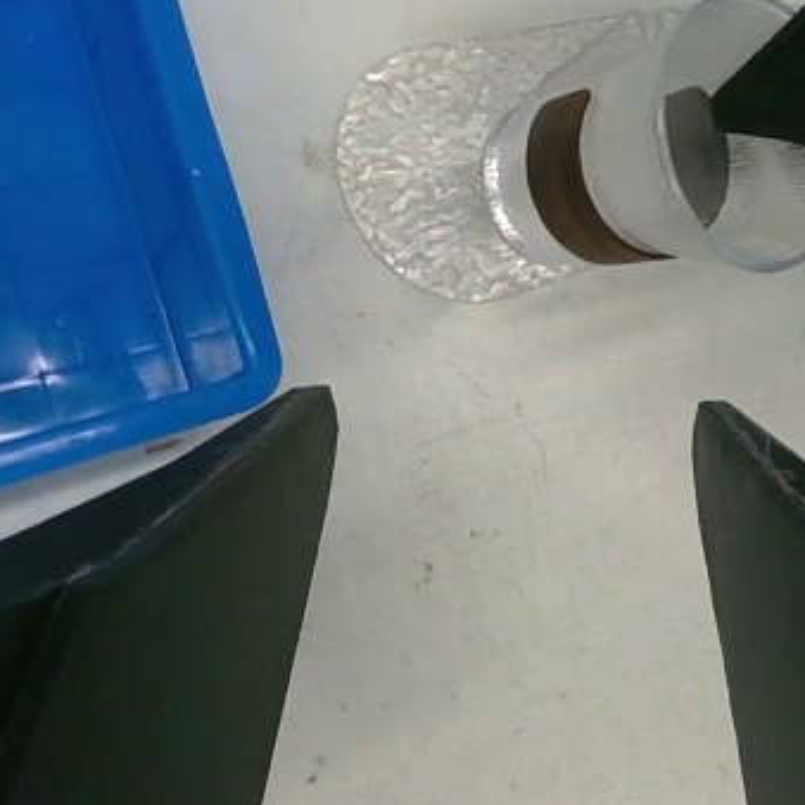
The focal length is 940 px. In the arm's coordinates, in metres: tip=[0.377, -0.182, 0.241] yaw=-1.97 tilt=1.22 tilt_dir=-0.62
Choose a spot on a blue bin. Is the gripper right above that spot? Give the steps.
Blue bin: at (27, 293)
Spot straight below the gripper: (208, 498)
Error right in the image ≈ -0.068 m
Error up in the image ≈ 0.065 m
Image right, in the arm's axes = (cos(yaw), sin(yaw)) = (cos(-1.97), sin(-1.97)) = (-0.389, -0.921)
Image up, in the arm's axes = (-sin(yaw), cos(yaw)) = (0.921, -0.389)
Move = error right * image right + error up * image up = -0.068 * (-0.389, -0.921) + 0.065 * (0.921, -0.389) = (0.086, 0.037) m
Target = tip + move = (0.377, -0.182) + (0.086, 0.037) = (0.463, -0.145) m
Length of the move = sqrt(0.086^2 + 0.037^2) = 0.094 m
Lined up (within 0.02 m)? 0.094 >= 0.02, so no
